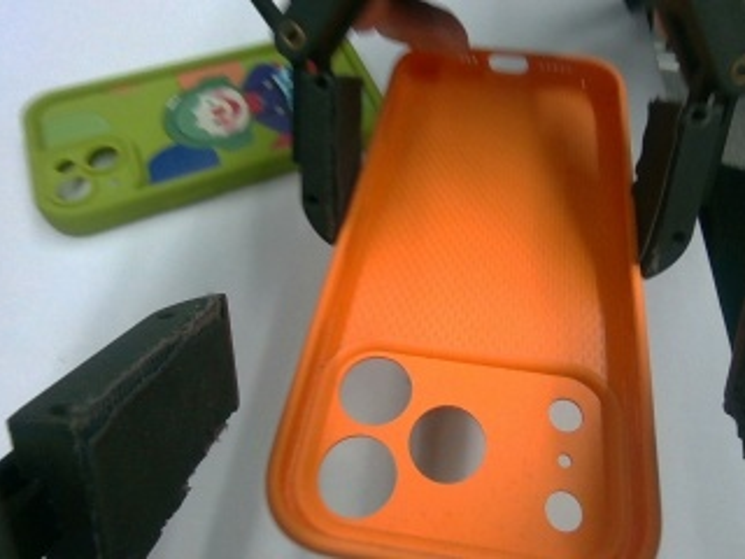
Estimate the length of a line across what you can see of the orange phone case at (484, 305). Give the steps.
Actual size ≈ 7.6 cm
Opposite edges: (320, 305), (643, 305)
Apparent size = 643 - 320 = 323 px
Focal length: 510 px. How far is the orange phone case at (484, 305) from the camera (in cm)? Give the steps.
Distance = focal length * actual size / apparent size = 510 * 7.6 / 323 = 12.0 cm
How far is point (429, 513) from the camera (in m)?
0.102
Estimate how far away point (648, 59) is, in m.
0.287
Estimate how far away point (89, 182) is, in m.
0.203
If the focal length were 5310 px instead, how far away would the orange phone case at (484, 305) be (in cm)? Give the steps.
Distance = focal length * actual size / apparent size = 5310 * 7.6 / 323 = 124.9 cm
